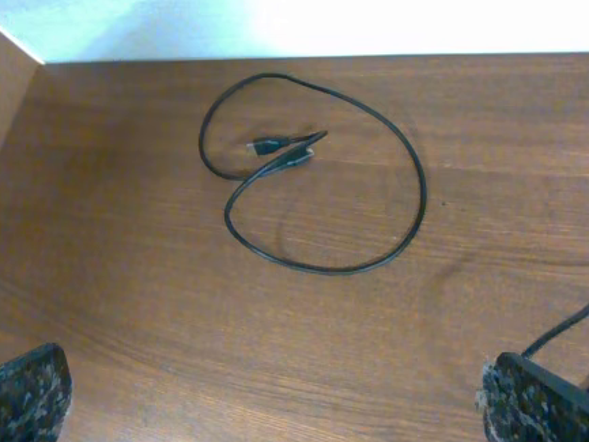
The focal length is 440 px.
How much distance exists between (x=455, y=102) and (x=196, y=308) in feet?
1.218

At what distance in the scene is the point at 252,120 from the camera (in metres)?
0.569

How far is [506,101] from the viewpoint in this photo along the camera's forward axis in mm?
476

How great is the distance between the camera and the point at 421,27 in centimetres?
49.3

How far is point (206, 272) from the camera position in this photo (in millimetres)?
513

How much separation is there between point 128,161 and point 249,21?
249mm

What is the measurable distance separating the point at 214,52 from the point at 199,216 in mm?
245

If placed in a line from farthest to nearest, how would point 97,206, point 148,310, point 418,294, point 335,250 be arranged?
point 97,206, point 148,310, point 335,250, point 418,294

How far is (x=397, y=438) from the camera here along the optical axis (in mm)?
398

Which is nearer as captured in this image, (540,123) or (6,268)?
(540,123)

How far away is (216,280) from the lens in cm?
50.5

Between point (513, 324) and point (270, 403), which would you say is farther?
point (270, 403)

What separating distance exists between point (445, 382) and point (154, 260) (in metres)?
0.352

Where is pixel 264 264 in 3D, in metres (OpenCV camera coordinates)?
(-0.034, 0.049, 0.495)

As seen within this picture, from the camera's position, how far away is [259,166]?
542 millimetres

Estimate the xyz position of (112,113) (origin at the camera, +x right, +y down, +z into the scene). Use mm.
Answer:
(-273, -161, 652)

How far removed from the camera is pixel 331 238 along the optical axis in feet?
1.581

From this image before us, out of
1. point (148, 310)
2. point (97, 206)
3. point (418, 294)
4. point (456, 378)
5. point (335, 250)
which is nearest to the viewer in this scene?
point (456, 378)

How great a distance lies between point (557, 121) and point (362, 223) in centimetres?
22.4

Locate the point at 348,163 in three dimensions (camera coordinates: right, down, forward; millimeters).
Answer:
(62, -65, 506)

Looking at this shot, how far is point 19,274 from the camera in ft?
1.955

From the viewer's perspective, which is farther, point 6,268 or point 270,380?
point 6,268

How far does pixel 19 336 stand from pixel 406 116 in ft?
1.816
